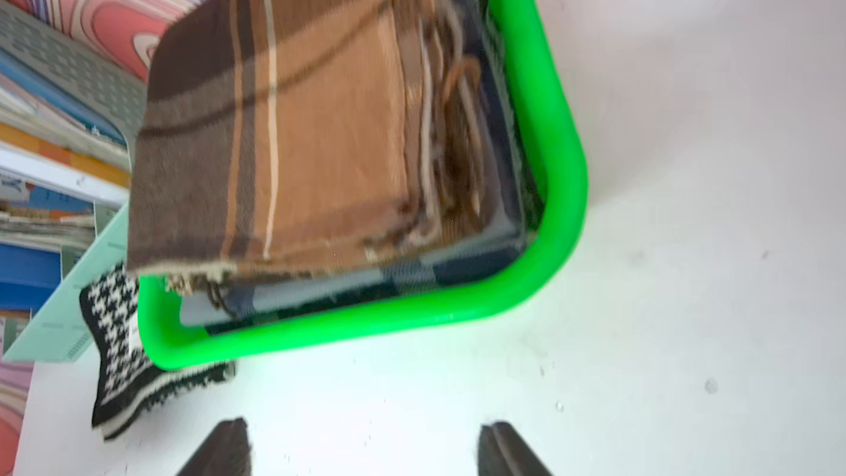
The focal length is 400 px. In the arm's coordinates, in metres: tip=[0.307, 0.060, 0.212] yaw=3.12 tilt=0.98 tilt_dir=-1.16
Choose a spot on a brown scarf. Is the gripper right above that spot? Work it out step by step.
Brown scarf: pixel (301, 122)
Going straight down, the gripper lands at: (544, 413)
Gap right in the picture ≈ -0.086 m
Gap up in the picture ≈ 0.148 m
Picture right, in the arm's axes = (cos(yaw), sin(yaw)) = (cos(3.12), sin(3.12)) = (-1.000, 0.022)
Picture up, in the arm's axes = (-sin(yaw), cos(yaw)) = (-0.022, -1.000)
Move = gap right × picture right + gap up × picture up = -0.086 × (-1.000, 0.022) + 0.148 × (-0.022, -1.000) = (0.083, -0.150) m
New position = tip + move = (0.307, 0.060) + (0.083, -0.150) = (0.390, -0.090) m
Length of the move = √(0.083² + (-0.150)²) = 0.171 m
Lined up (within 0.02 m)? 0.171 ≥ 0.02, so no
